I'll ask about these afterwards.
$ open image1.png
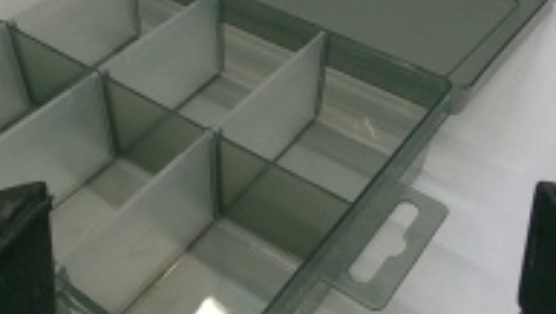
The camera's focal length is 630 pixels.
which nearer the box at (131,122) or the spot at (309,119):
The box at (131,122)
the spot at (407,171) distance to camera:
21.2 cm
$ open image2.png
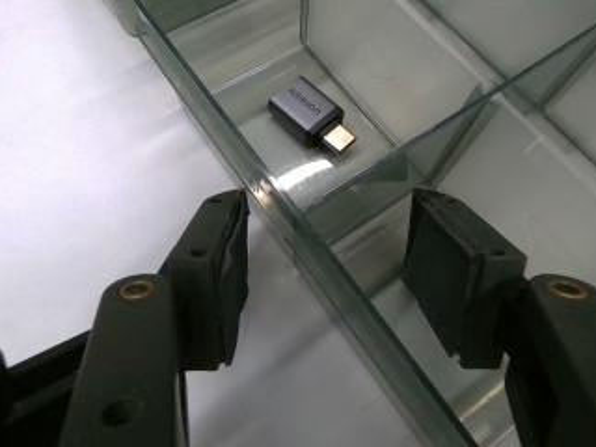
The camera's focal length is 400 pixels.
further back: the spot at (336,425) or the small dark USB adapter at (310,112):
The small dark USB adapter at (310,112)
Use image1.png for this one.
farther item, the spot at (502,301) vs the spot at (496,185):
The spot at (496,185)
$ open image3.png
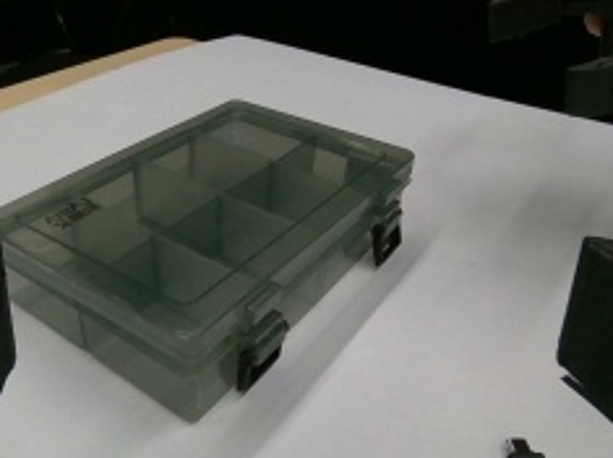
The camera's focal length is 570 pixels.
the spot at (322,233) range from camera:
25.9 cm
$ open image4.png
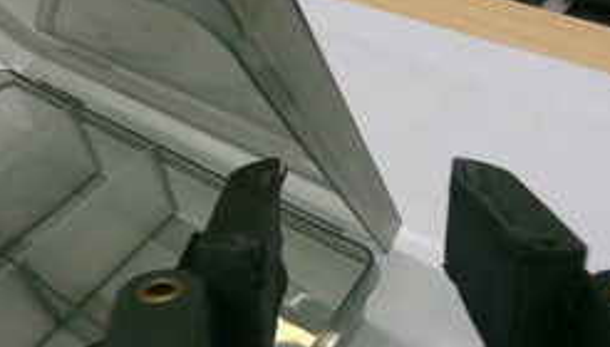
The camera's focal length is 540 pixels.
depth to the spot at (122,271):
21.8 cm
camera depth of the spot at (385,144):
26.5 cm
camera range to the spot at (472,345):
19.2 cm
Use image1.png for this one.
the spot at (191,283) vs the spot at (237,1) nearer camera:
The spot at (191,283)
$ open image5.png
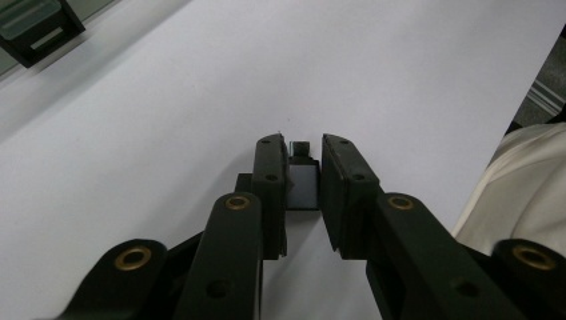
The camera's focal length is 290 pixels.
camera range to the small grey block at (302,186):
9.6 cm
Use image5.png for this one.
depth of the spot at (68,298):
9.2 cm
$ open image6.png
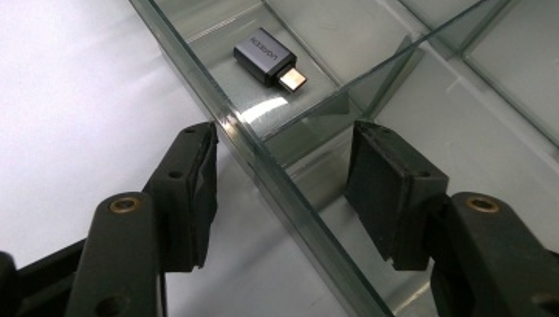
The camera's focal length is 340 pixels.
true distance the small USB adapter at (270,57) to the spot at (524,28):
8.1 cm
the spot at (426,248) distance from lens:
6.7 cm
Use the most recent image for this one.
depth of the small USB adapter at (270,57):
11.7 cm
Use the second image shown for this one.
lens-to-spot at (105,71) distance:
13.1 cm
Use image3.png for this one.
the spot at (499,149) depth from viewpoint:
47.6 cm
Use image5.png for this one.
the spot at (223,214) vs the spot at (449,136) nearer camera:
The spot at (223,214)
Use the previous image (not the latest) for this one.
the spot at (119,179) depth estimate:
10.5 cm
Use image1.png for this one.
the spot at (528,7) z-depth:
31.3 cm
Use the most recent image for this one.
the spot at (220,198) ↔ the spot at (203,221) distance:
3.2 cm
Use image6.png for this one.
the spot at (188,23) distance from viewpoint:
12.8 cm
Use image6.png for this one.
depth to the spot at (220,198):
10.7 cm
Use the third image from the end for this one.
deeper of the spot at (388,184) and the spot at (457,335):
The spot at (388,184)
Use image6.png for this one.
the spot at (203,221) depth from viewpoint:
7.5 cm
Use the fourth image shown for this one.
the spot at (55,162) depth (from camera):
23.3 cm
